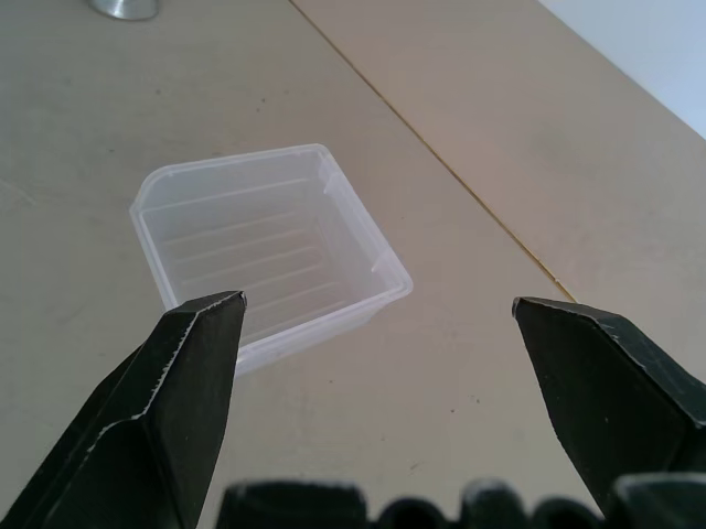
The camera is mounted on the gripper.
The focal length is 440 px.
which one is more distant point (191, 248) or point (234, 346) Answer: Point (191, 248)
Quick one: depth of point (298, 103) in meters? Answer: ~0.328 metres
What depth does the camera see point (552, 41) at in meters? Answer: ~0.566 metres
